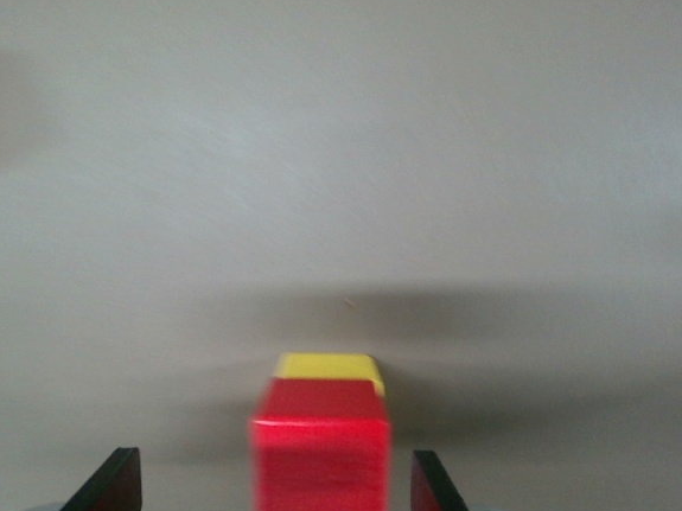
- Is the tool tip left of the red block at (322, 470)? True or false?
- true
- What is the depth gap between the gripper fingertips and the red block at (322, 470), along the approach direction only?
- 1.2 centimeters
